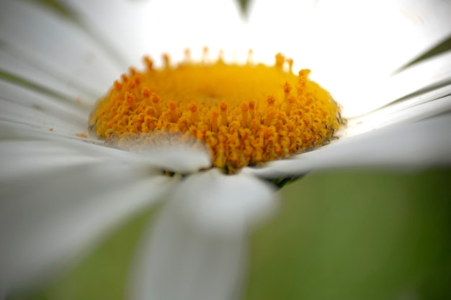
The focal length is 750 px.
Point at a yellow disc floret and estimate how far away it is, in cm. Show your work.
Position in the image: (219, 109)
Opposite edges: (96, 105), (340, 116)
Size in the image = √((340 - 96)² + (116 - 105)²) = 244 px
Real size ≈ 1.6 cm
Depth = focal length × real size / size in the image = 750 × 1.6 / 244 = 4.9 cm
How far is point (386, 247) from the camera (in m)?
0.054
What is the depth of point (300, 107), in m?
0.049
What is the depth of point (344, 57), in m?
0.060
